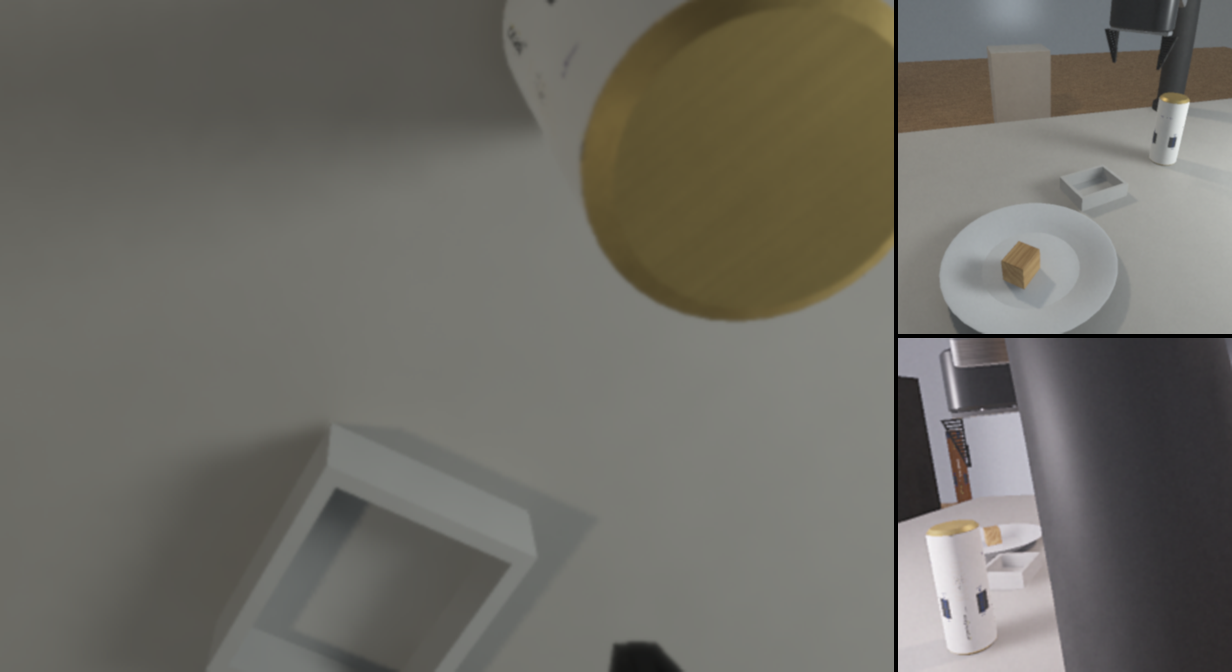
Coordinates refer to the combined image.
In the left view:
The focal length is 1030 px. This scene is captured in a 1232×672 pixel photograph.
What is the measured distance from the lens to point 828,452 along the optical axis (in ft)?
1.103

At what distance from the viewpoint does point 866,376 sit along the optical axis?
1.065ft

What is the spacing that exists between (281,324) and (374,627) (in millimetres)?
118

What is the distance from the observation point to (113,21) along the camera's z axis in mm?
267

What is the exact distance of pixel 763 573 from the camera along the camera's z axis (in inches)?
14.03

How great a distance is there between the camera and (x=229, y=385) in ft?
1.036

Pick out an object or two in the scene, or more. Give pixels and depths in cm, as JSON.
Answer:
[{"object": "tray", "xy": [369, 588], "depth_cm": 34.8}, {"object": "can", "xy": [723, 113], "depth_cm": 15.0}]

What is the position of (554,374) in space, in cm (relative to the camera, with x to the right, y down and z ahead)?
(3.3, 1.2, 31.9)

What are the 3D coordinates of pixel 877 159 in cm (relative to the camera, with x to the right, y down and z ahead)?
(6.2, -2.6, 15.4)

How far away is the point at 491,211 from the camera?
0.296 m

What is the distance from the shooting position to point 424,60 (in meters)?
0.276

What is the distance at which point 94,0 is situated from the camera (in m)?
0.265
